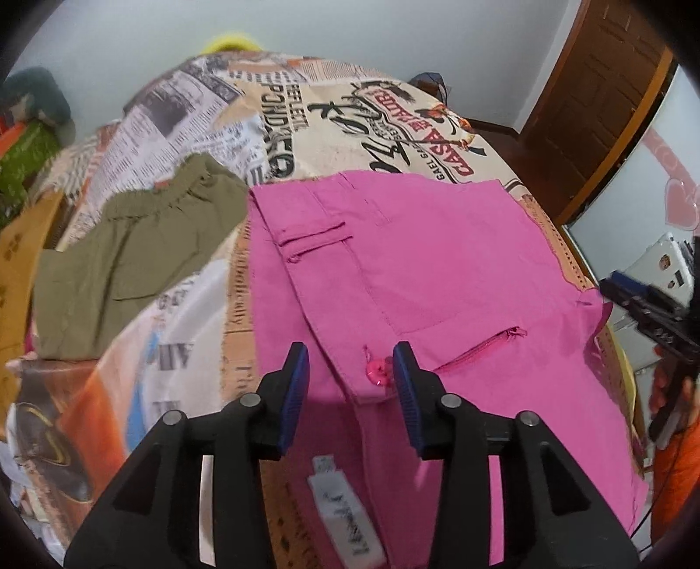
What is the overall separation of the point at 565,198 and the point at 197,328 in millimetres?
2110

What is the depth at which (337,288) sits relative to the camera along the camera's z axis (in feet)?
0.510

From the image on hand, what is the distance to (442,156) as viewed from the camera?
338mm

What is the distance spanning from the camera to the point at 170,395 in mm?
121

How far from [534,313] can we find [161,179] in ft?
1.545

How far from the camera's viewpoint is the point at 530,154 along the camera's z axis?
162.1 cm

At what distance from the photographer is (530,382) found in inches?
5.80

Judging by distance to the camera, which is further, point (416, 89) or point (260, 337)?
point (416, 89)

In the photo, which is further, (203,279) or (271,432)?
(203,279)

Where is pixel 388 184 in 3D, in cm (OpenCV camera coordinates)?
(3.2, -8.5, 22.4)

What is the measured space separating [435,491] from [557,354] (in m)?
0.149

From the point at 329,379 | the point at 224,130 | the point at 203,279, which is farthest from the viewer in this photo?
the point at 224,130

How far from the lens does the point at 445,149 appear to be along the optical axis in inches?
13.54

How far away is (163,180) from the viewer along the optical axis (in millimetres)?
294

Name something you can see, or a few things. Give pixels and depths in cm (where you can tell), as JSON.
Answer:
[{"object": "cardboard box", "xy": [18, 263]}, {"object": "newspaper-print cover", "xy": [306, 114], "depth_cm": 37.1}, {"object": "door", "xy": [604, 88]}]

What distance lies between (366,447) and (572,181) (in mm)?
2114

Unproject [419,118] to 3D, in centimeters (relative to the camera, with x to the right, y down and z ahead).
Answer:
(11.0, -26.5, 36.9)

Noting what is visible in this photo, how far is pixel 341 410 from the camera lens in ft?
0.396
